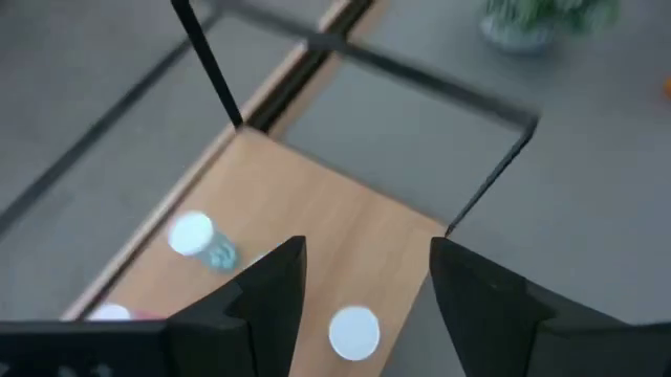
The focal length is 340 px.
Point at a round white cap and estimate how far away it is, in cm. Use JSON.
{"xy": [354, 326], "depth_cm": 21.3}
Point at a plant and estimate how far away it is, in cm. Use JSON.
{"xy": [581, 15], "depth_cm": 29.5}
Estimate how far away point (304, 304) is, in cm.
24.0
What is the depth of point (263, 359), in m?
0.066
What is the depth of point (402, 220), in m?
0.263
